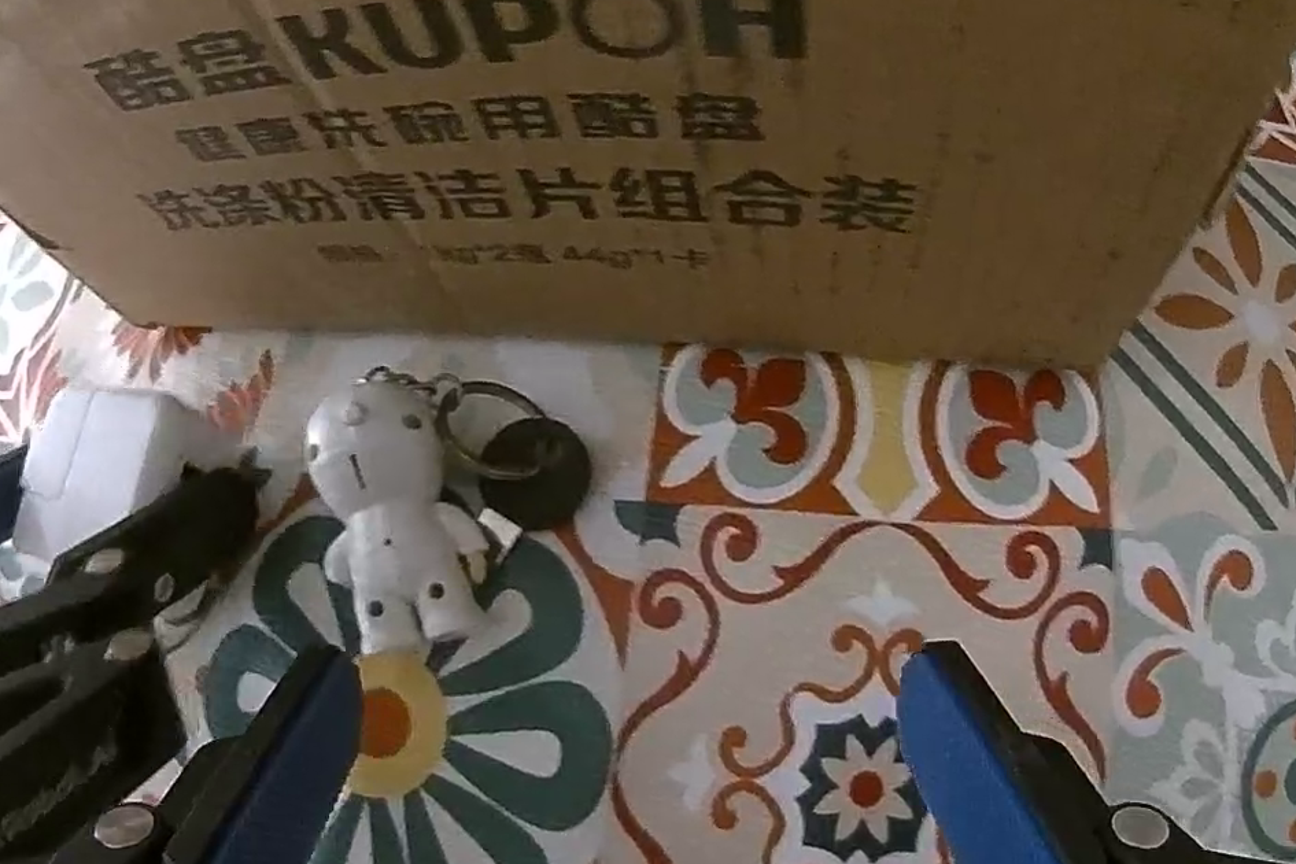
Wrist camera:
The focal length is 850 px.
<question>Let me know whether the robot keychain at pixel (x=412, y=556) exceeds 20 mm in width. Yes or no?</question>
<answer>yes</answer>
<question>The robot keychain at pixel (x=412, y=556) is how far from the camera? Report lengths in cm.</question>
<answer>14.5 cm</answer>
